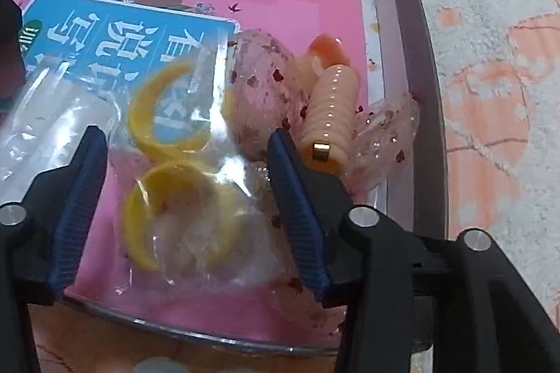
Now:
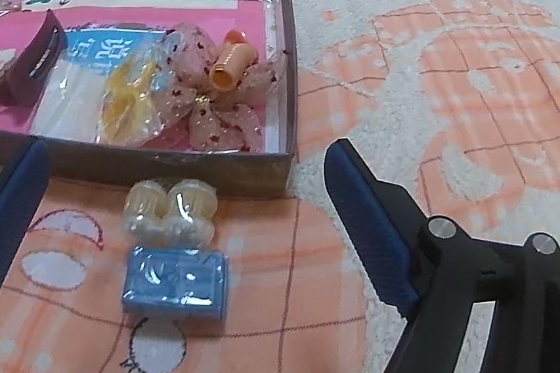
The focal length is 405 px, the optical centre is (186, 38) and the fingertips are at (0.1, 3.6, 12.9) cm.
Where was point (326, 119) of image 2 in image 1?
[455, 214]
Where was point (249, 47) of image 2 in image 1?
[352, 74]
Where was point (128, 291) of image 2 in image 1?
out of view
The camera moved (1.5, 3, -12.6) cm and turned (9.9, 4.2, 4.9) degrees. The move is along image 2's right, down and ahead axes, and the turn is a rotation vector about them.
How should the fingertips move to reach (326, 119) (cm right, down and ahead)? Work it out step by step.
Same point in image 1: (455, 214)
Lens distortion: too large to triangulate
Depth: about 24.4 cm
Right of the camera: about 8.9 cm
Down from the camera: about 5.2 cm
Offset = (right, down, depth) - fingertips = (8.9, 5.2, 24.4) - (0.1, 3.6, 12.9) = (8.8, 1.6, 11.5) cm
Would closing now pinch that exact spot? no
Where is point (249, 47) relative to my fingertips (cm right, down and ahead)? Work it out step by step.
Same point in image 1: (352, 74)
Lens distortion: small
Without the rotation = (352, 74) rotated by (-9.9, -4.2, -4.9) degrees = (328, 131)
Shift in y = 131 - 47 = 84 px
Pixels from centre = 131 - 38 = 93 px
Depth = (focal length * move down - pixels from centre * move ahead) / shift = (405 * 3 - 93 * (-12.6)) / 84 = (1215 - (-1171.8)) / 84 = 2386.8 / 84 = 28.4 cm
Right of the camera = (x - centre x) * depth / focal length = (249 - 186) * 28.4 / 405 = 4.4 cm
Down from the camera = (y - centre y) * depth / focal length = (47 - 38) * 28.4 / 405 = 0.6 cm
Offset = (right, down, depth) - fingertips = (4.4, 0.6, 28.4) - (0.1, 3.6, 12.9) = (4.3, -3.0, 15.5) cm
Would closing now pinch that exact spot? no
